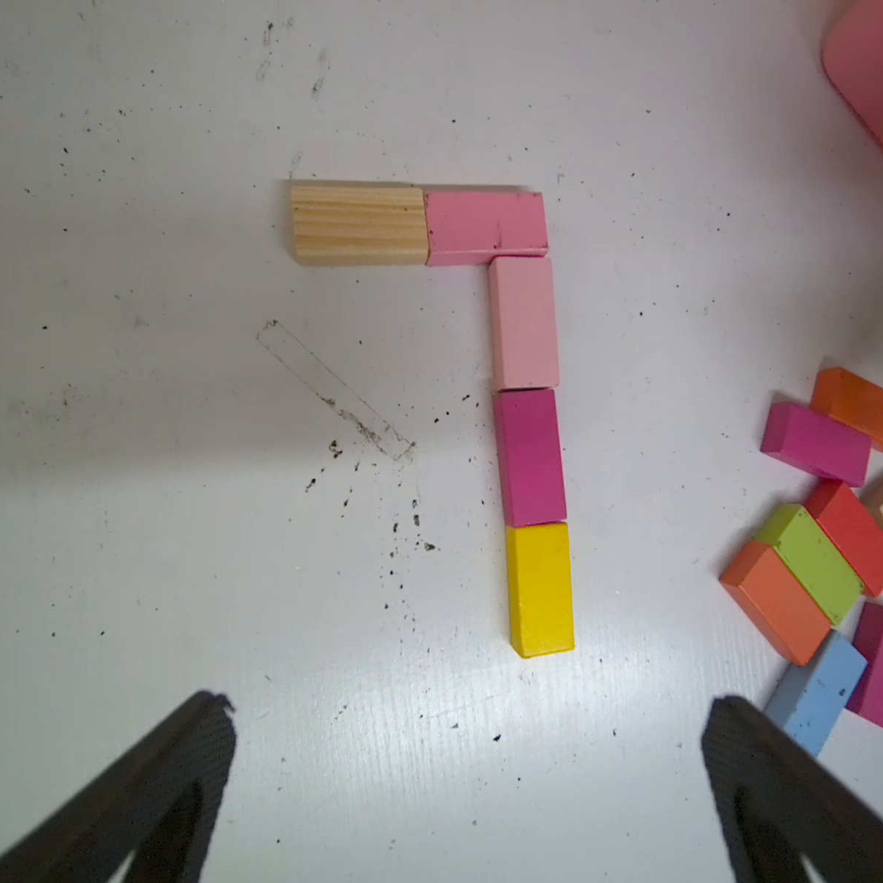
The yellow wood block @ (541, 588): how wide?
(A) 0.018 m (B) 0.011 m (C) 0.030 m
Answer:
C
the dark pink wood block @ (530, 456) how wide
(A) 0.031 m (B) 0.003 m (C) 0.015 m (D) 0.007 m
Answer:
A
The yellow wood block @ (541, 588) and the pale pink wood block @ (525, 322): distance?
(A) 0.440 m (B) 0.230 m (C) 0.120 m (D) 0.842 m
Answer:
C
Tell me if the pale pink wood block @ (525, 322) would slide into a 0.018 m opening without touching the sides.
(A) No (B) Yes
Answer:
A
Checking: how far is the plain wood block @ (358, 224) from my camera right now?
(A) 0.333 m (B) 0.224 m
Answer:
B
